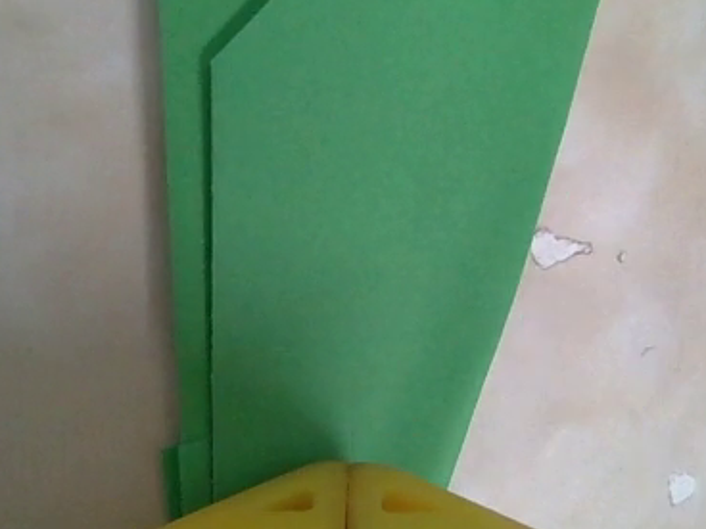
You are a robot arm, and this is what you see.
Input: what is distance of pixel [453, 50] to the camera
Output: 9 cm
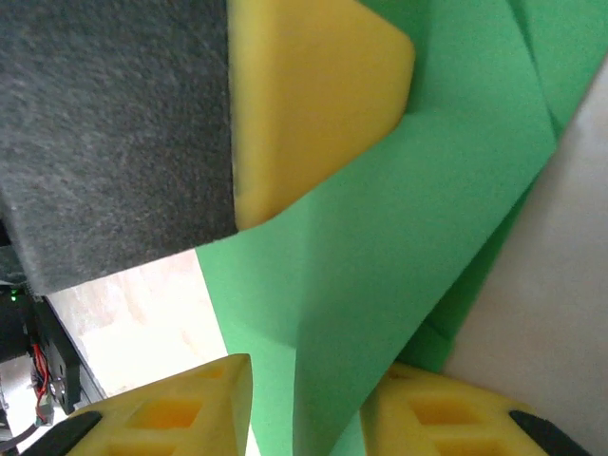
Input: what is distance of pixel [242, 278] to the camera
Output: 12 cm
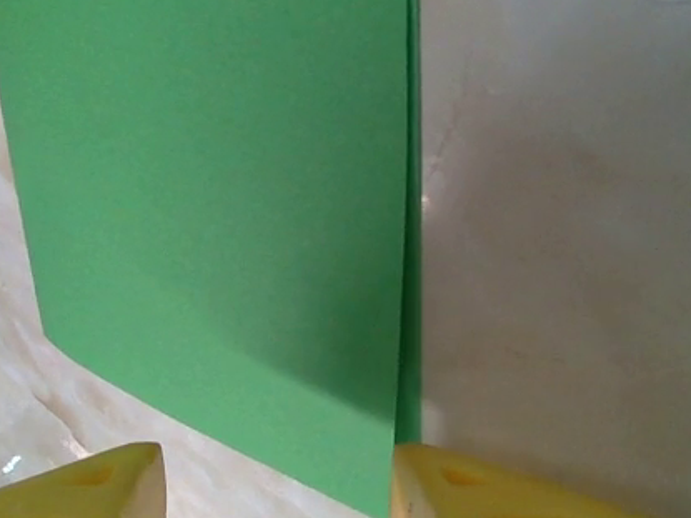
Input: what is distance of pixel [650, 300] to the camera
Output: 7 cm
